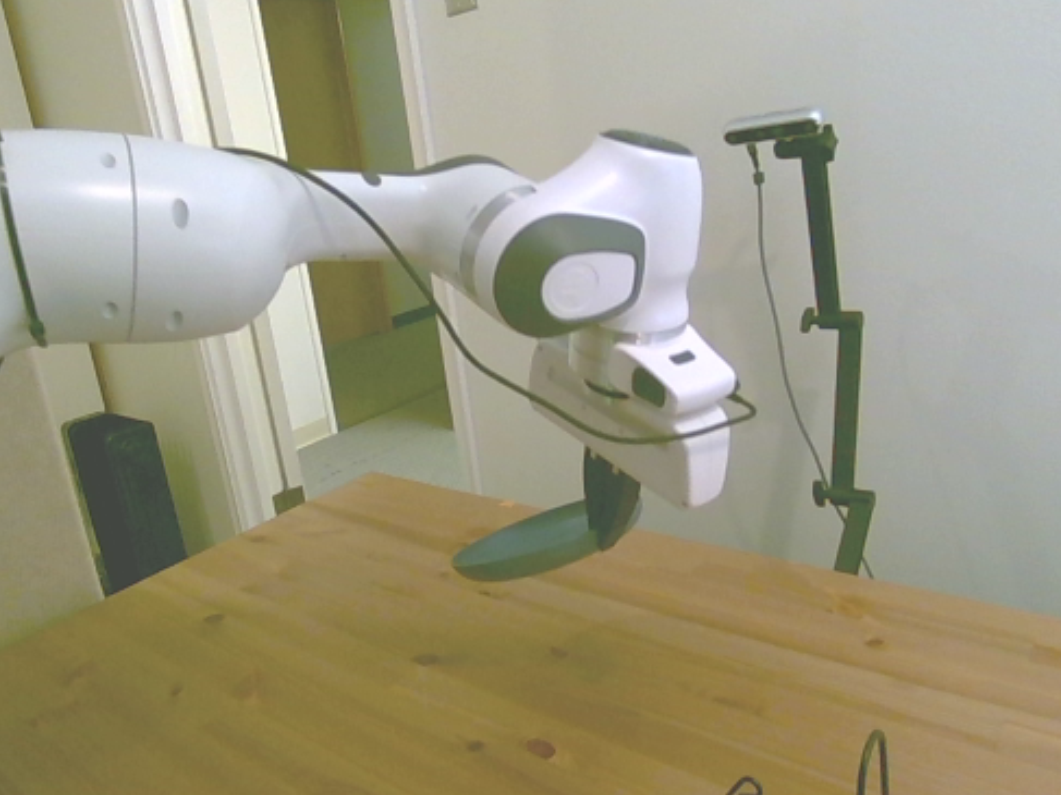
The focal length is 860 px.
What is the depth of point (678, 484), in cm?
61.6
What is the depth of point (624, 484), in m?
0.68
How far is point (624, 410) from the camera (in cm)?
65.1
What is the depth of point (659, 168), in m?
0.55
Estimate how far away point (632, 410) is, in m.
0.64
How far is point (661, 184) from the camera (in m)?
0.55
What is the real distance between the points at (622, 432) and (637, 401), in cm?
4.7
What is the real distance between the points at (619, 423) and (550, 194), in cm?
20.1
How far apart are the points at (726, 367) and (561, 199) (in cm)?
17.5
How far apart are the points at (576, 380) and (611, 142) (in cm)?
20.7
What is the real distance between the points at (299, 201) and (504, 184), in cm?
13.3
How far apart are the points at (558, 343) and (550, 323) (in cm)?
15.2
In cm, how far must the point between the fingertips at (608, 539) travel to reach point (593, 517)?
2.7
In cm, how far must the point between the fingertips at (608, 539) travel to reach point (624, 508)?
4.5
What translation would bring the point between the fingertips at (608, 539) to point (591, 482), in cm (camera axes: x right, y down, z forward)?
-1.7, -5.1, -2.0
